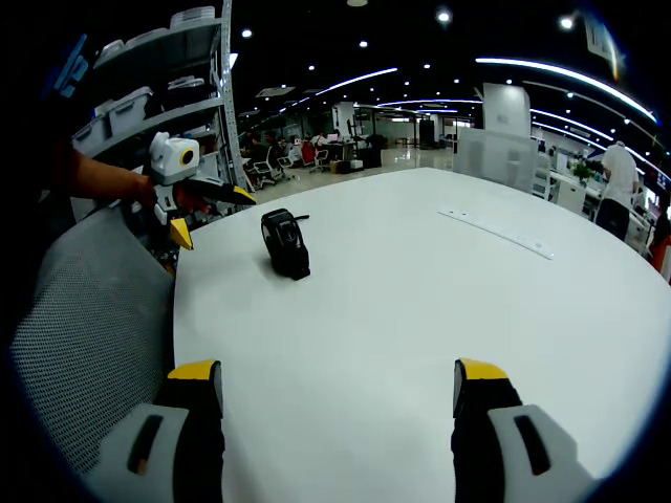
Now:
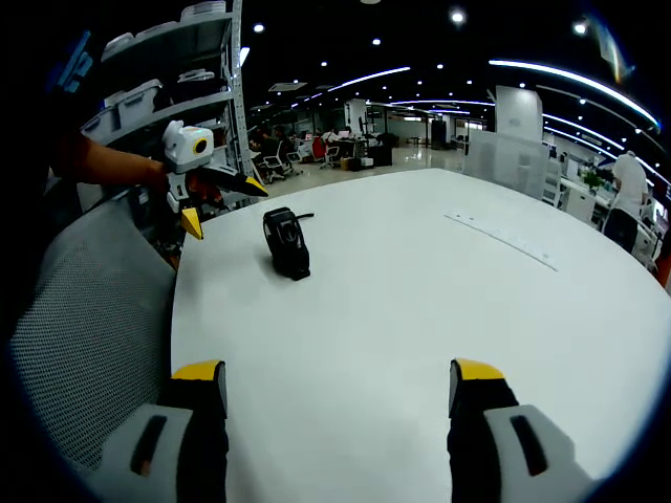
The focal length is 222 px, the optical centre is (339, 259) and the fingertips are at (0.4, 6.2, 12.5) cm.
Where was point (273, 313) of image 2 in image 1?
[274, 313]
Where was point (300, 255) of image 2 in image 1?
[299, 254]
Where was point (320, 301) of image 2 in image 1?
[319, 301]
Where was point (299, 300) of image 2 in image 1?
[298, 300]
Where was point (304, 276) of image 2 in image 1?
[304, 276]
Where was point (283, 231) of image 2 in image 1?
[282, 231]
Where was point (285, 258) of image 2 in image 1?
[284, 258]
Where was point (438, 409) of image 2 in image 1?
[442, 408]
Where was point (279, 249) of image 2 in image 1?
[278, 250]
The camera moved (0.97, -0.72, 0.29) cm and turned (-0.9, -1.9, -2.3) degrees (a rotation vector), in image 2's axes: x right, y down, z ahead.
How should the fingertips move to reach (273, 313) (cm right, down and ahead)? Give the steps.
Match in image 1: (274, 313)
Lens distortion: small
Corrected for the turn = (274, 313) rotated by (0.9, 1.9, 2.3) degrees = (280, 306)
Disparity in x = 280 − 273 = 7 px, too small to triangulate
Depth ≈ 25.7 cm
Right of the camera ≈ -8.1 cm
Down from the camera ≈ 6.7 cm
Offset = (right, down, depth) − fingertips = (-8.1, 6.7, 25.7) − (0.4, 6.2, 12.5) = (-8.5, 0.5, 13.2) cm
Between the fingers? no
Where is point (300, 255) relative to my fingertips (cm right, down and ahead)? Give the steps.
Match in image 1: (299, 254)
Lens distortion: small
Corrected for the turn = (299, 254) rotated by (0.9, 1.9, 2.3) degrees = (307, 249)
Disparity in x = 307 − 300 = 7 px, too small to triangulate
Depth ≈ 30.9 cm
Right of the camera = (x − centre x) × depth ÷ focal length = (300 − 339) × 30.9 ÷ 222 = -5.4 cm
Down from the camera = (y − centre y) × depth ÷ focal length = (255 − 259) × 30.9 ÷ 222 = -0.6 cm
Offset = (right, down, depth) − fingertips = (-5.4, -0.6, 30.9) − (0.4, 6.2, 12.5) = (-5.8, -6.8, 18.4) cm
Between the fingers? no
